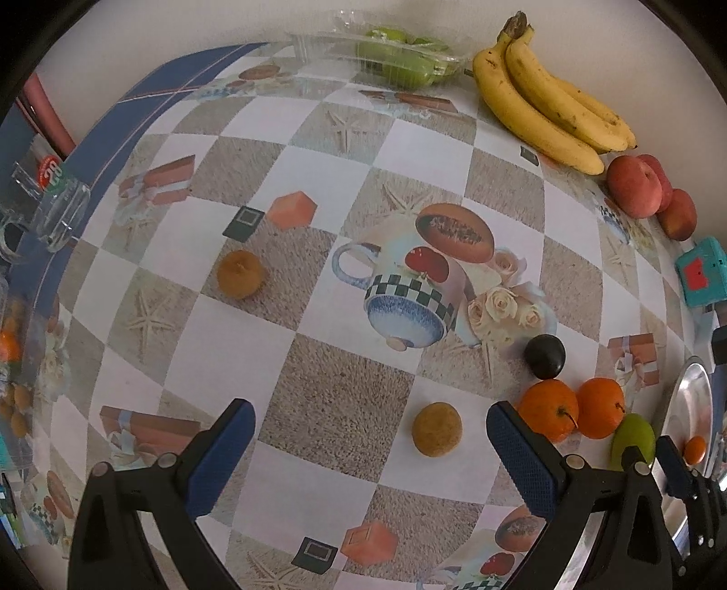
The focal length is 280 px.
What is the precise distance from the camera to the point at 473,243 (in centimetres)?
16.4

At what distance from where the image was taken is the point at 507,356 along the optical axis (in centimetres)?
14.9

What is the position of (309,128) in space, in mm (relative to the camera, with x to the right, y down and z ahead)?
(-46, -149, 177)

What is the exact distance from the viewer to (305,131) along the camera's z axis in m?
0.176

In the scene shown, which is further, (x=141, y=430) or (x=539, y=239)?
(x=539, y=239)

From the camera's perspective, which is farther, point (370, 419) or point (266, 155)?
point (266, 155)

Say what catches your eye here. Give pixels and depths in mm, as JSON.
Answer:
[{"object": "small round tan fruit", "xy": [437, 429], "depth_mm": 119}]

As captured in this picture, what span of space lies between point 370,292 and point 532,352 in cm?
9.9

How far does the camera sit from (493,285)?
0.159 meters

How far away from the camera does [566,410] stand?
0.114 meters

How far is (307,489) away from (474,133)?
0.945ft

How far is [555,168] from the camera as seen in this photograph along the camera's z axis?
0.193 m

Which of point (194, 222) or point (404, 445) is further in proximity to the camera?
point (194, 222)

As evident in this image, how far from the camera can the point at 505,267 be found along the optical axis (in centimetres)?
16.2

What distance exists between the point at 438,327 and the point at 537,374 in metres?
0.067

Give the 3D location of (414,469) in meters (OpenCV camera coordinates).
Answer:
(0.024, 0.079, 0.131)

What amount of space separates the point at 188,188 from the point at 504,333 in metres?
0.242

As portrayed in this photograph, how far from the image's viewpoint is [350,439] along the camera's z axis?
13.3cm
